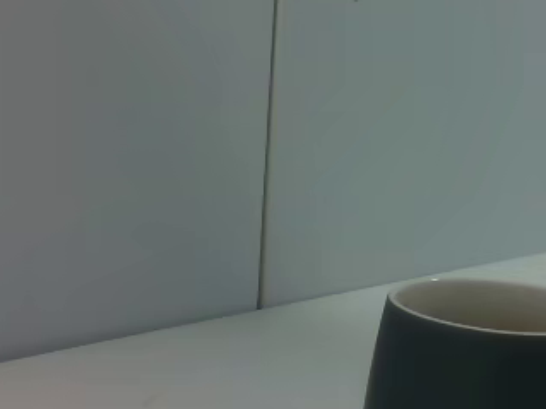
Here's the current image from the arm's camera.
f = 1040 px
[INFO] point (38,360) depth: 0.56 metres
[INFO] nearer to lens (point (130,272) / point (385,48)): point (130,272)
[INFO] depth to point (28,103): 0.53 metres
[INFO] point (151,26) camera distance: 0.58 metres
